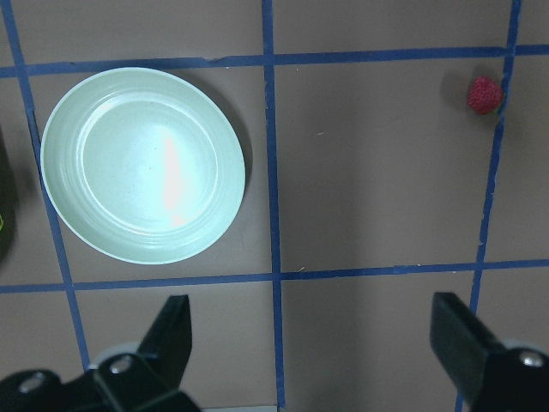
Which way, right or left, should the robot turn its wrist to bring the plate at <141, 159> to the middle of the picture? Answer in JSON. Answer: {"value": "left"}
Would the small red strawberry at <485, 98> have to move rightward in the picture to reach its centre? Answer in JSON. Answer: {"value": "no"}
